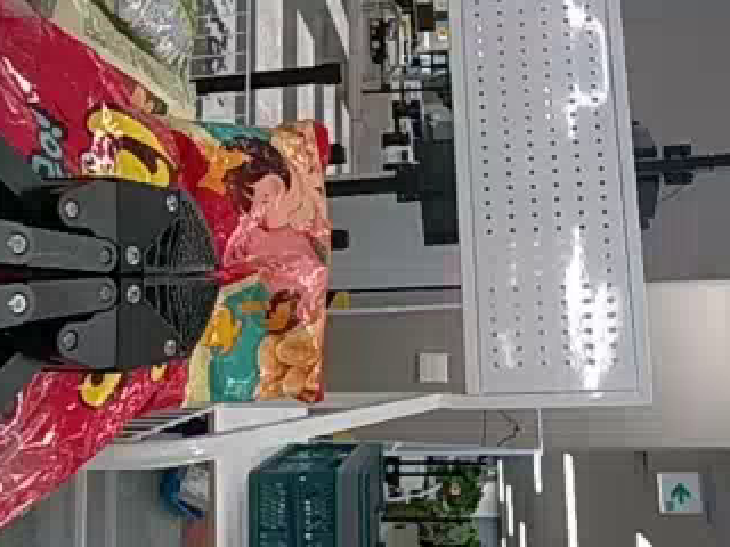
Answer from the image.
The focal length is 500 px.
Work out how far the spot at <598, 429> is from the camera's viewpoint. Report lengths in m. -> Approx. 1.98 meters
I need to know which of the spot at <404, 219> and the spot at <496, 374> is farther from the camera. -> The spot at <404, 219>
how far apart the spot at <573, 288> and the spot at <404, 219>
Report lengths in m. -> Approx. 1.74 meters
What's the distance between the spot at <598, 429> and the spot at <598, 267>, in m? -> Approx. 1.75 meters
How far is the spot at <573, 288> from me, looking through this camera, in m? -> Approx. 0.52 meters
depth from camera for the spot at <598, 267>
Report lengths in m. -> Approx. 0.52 meters
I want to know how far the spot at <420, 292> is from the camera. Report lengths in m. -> Approx. 2.22 meters
